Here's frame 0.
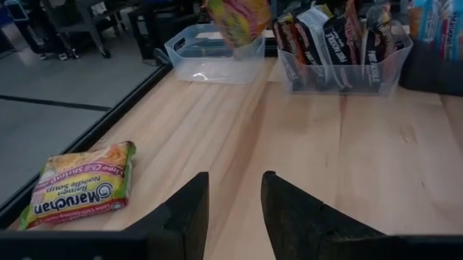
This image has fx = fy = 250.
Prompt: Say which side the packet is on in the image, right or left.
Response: Left

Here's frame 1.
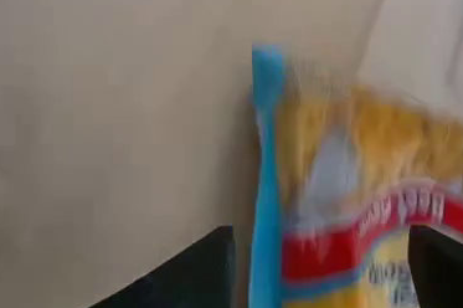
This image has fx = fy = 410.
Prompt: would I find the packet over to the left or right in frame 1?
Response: Right

